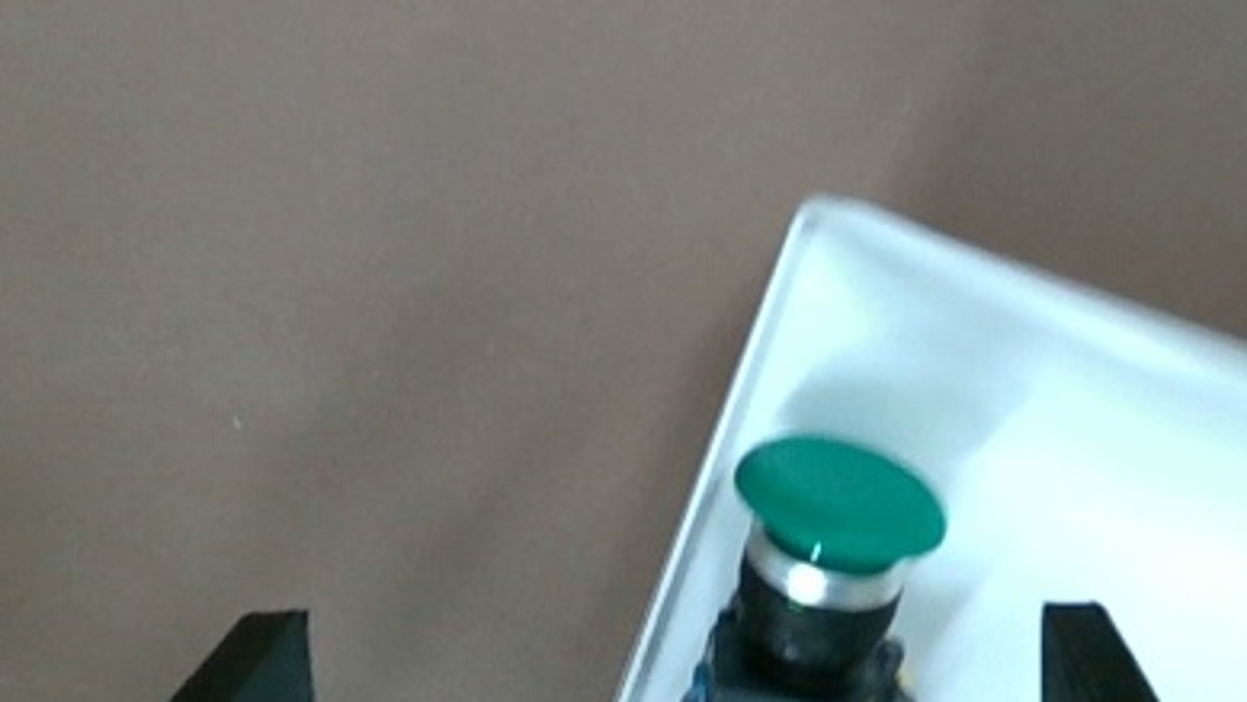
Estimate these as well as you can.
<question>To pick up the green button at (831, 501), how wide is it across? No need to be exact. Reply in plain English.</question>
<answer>Edge to edge, the green button at (831, 501) spans 0.04 m.</answer>
